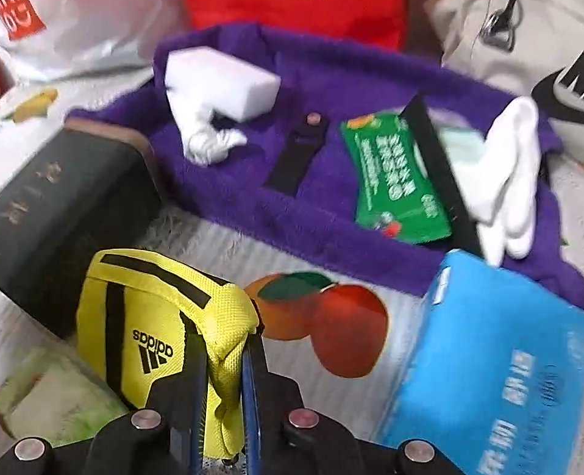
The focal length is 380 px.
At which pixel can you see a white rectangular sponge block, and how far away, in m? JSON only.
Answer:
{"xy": [222, 80], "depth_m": 0.267}

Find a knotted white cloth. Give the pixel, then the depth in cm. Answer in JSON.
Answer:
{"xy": [204, 133], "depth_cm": 25.6}

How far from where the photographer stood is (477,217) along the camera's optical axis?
20.1cm

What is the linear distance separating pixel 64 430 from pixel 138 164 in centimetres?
15.1

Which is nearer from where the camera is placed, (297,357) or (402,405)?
(402,405)

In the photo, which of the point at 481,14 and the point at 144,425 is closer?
the point at 144,425

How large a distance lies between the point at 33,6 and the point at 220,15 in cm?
20.2

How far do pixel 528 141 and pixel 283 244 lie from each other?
16.0cm

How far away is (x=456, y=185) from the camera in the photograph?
8.32 inches

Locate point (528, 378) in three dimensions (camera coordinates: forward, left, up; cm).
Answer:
(11.9, -9.6, -5.2)

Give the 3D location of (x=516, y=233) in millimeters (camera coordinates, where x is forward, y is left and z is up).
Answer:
(189, -130, 3)

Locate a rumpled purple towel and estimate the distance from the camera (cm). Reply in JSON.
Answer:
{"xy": [337, 225], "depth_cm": 19.3}

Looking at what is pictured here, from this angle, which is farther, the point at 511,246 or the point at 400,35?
the point at 400,35

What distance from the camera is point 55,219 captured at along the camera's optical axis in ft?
0.541

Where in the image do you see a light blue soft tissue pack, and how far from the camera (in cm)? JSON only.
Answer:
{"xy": [496, 384], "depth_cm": 12.0}

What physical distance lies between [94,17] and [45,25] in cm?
5.7

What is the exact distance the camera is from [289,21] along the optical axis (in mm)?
330

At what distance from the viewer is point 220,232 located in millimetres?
235

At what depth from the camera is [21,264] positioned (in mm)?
149

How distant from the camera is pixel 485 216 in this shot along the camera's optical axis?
0.647ft

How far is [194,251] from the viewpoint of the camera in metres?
0.227
